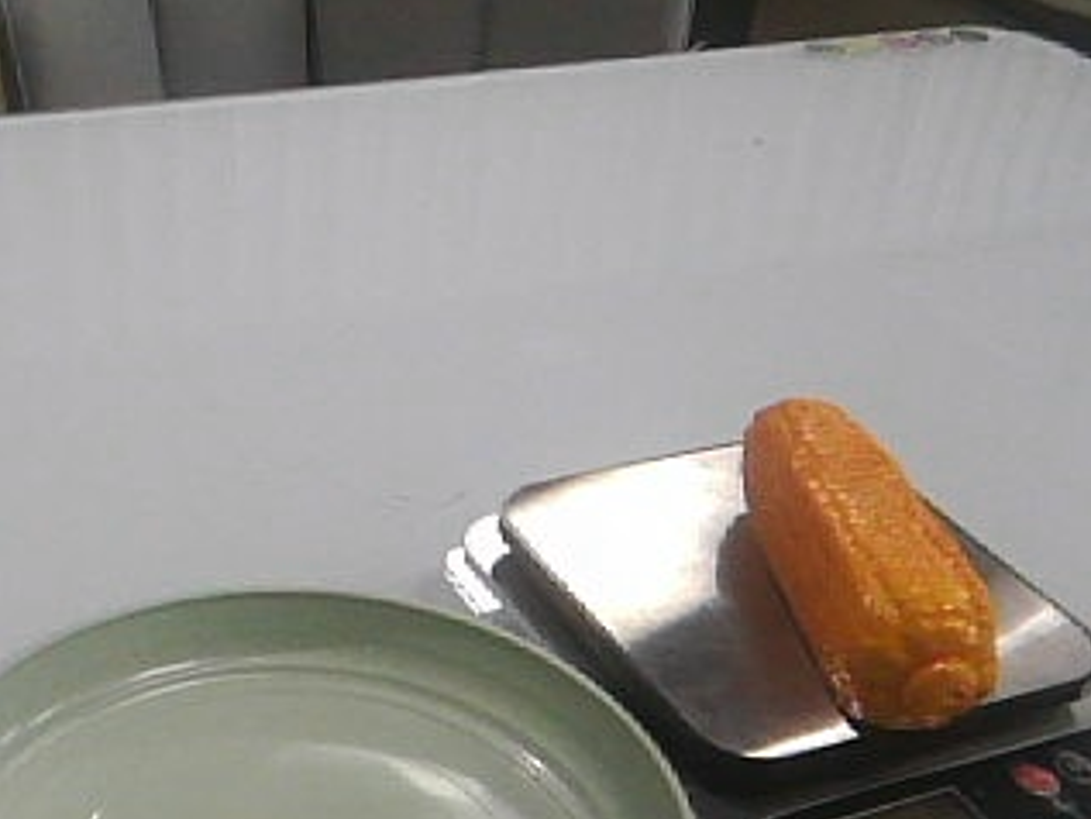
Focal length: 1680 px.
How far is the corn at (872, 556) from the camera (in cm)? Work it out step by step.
True size ≈ 4.3 cm
Opposite edges: (789, 598), (940, 523)
Apparent size = √((940 − 789)² + (598 − 523)²) = 169 px
Depth = focal length × true size ÷ apparent size = 1680 × 4.3 ÷ 169 = 42.7 cm
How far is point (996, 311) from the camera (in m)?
0.747
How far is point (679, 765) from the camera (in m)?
0.442
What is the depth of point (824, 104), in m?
0.955
